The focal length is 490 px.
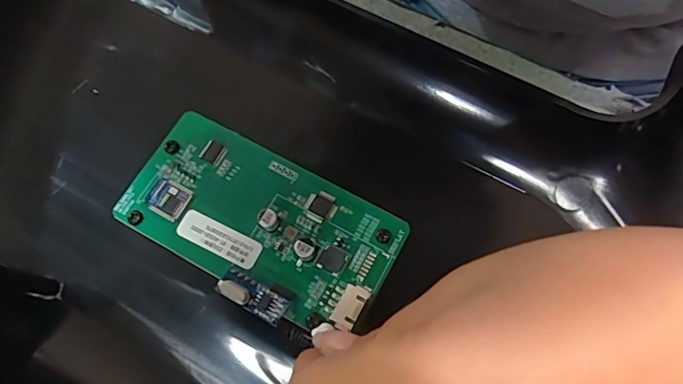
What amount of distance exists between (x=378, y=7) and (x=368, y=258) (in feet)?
0.391

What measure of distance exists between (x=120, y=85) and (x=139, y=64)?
19mm

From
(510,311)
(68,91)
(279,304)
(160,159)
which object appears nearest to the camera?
(510,311)

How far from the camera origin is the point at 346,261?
163mm

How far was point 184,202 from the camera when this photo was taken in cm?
17.0

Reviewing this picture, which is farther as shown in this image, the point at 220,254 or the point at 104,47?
the point at 104,47

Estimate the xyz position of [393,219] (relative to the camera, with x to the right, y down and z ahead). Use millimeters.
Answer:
(18, 10, 168)

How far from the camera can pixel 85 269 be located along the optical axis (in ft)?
0.977

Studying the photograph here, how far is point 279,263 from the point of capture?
0.534 ft

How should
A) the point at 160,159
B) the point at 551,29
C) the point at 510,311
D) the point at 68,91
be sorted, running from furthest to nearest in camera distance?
1. the point at 551,29
2. the point at 68,91
3. the point at 160,159
4. the point at 510,311

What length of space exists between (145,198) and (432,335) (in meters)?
0.118

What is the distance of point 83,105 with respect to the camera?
0.983 feet

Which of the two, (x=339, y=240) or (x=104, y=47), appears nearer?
(x=339, y=240)

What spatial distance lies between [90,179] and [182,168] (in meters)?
0.166

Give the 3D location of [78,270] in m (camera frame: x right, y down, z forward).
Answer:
(-0.161, 0.048, 0.296)

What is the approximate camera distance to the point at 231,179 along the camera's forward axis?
17.3 cm

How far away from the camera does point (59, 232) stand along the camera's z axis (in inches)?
11.47

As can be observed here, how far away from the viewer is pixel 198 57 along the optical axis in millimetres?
340

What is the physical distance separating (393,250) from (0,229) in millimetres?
232

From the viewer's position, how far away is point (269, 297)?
0.507 feet

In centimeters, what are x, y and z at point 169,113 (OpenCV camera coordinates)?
(-11.9, -5.5, 33.6)

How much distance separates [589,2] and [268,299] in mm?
233

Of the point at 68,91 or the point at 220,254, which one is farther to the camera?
the point at 68,91
